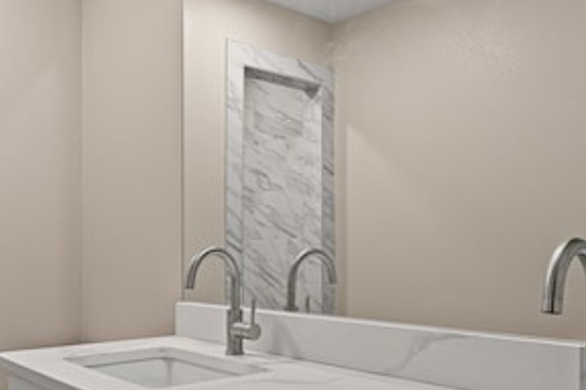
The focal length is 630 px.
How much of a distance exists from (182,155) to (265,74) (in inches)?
17.5

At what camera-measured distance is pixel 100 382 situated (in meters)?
1.23

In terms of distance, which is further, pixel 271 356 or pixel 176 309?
pixel 176 309

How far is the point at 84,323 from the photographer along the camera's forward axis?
2.49 metres

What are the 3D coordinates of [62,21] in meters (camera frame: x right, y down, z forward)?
(-0.95, -0.70, 2.57)

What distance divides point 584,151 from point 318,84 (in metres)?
0.68

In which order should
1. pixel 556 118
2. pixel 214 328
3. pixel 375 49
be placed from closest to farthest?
1. pixel 556 118
2. pixel 375 49
3. pixel 214 328

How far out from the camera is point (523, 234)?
1216 millimetres

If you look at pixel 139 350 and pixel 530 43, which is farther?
pixel 139 350

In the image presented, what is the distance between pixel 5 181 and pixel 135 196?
536mm

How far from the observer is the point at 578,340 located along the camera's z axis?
111 cm

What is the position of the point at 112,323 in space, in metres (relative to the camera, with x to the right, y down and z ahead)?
(-0.69, 0.49, 2.31)

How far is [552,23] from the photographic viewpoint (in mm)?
1219

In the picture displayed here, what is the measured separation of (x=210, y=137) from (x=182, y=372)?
0.72m

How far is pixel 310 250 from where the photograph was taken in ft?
5.27

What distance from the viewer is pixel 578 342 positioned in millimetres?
1108

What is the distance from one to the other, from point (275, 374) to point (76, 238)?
58.1 inches

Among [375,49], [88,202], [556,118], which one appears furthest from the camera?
[88,202]

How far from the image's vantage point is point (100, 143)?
2464 millimetres

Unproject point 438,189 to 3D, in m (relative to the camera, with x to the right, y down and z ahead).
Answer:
(0.29, 0.00, 1.36)

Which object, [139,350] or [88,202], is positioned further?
[88,202]

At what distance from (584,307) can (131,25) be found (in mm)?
1835

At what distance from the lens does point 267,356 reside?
5.34ft
